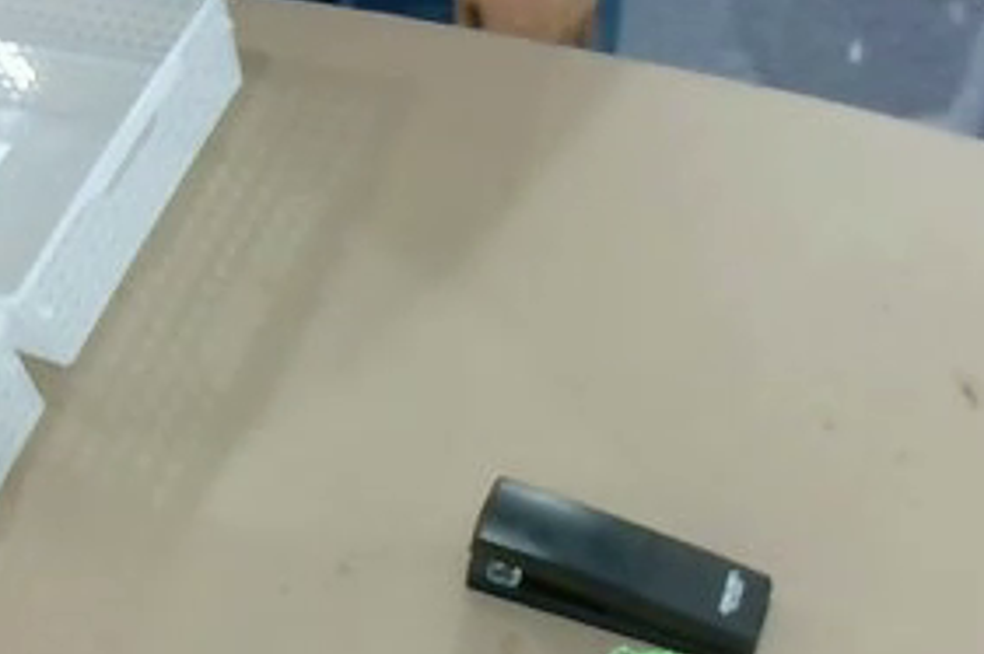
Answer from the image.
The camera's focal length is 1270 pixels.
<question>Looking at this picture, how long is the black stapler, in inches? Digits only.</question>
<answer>4.3</answer>
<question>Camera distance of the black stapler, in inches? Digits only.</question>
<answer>18.0</answer>
